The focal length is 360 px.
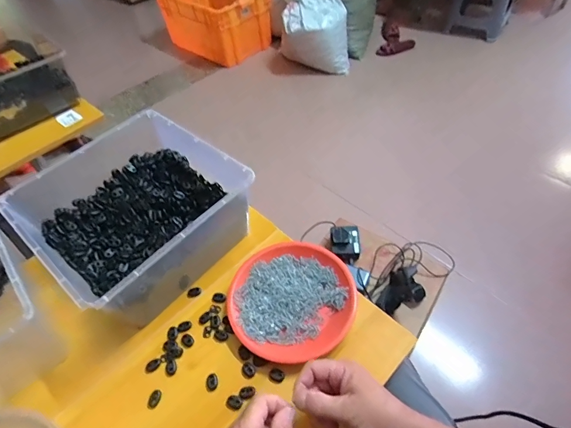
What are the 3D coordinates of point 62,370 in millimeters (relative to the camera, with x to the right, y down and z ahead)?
(-330, 233, 550)

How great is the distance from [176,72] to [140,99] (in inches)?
10.31

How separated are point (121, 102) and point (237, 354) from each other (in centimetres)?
180.7

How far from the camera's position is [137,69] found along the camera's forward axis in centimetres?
217.9

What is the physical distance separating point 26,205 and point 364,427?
61.1 cm

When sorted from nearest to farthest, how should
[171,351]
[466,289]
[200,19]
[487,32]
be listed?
[171,351] < [466,289] < [200,19] < [487,32]

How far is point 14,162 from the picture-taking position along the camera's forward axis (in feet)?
3.070

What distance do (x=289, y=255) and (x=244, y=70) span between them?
4.971 ft

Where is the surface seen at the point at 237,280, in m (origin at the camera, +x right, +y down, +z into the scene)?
(-0.078, 0.109, 0.596)

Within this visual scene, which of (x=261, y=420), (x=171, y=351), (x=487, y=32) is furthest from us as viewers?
(x=487, y=32)

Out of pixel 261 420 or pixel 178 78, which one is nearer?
pixel 261 420

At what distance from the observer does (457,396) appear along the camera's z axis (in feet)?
3.981

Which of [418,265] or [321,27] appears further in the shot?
[321,27]

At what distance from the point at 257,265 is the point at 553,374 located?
1.050 meters

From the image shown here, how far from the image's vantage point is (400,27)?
79.94 inches

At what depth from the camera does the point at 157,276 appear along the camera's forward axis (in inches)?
22.40

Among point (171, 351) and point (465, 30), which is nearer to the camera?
point (171, 351)

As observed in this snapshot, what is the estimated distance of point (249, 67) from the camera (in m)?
1.884

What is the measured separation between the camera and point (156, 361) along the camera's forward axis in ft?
1.769

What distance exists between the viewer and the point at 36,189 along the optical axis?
0.622 meters

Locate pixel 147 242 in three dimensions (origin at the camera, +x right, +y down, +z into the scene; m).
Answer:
(-0.235, 0.049, 0.632)

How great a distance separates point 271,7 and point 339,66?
0.542 meters

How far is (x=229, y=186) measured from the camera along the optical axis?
638mm
